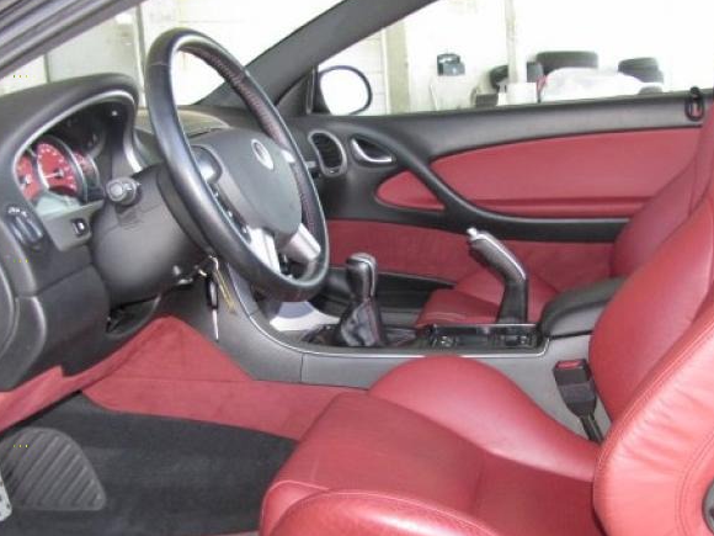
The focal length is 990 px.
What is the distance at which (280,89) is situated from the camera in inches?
118

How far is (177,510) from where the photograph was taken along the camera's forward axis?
2.18 m

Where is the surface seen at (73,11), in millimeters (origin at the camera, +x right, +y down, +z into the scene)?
(-303, -273, 1084)

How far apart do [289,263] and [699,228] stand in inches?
32.4

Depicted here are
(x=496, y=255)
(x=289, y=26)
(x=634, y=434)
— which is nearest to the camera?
(x=634, y=434)

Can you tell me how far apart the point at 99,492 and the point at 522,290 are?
1078 mm

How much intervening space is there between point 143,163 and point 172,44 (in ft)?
0.79

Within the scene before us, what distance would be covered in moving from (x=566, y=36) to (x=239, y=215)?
224 cm

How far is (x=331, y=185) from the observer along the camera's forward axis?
3.15 m

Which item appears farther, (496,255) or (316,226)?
(496,255)

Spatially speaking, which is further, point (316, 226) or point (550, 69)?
point (550, 69)

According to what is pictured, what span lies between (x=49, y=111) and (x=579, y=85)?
7.14ft

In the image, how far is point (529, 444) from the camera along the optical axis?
1672 mm

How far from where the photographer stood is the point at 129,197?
1.75 metres

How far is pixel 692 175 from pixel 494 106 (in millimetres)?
1158

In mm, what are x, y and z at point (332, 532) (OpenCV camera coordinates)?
(-30, 338, 1258)

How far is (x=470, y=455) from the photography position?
5.29ft

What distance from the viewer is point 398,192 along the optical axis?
10.5 feet

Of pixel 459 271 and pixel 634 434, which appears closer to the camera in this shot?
pixel 634 434

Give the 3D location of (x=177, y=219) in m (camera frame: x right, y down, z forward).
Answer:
(-0.31, -0.08, 1.76)

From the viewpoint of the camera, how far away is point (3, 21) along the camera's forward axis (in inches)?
42.7

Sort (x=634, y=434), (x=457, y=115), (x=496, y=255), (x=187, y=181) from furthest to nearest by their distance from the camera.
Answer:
(x=457, y=115)
(x=496, y=255)
(x=187, y=181)
(x=634, y=434)

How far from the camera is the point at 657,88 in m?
3.18
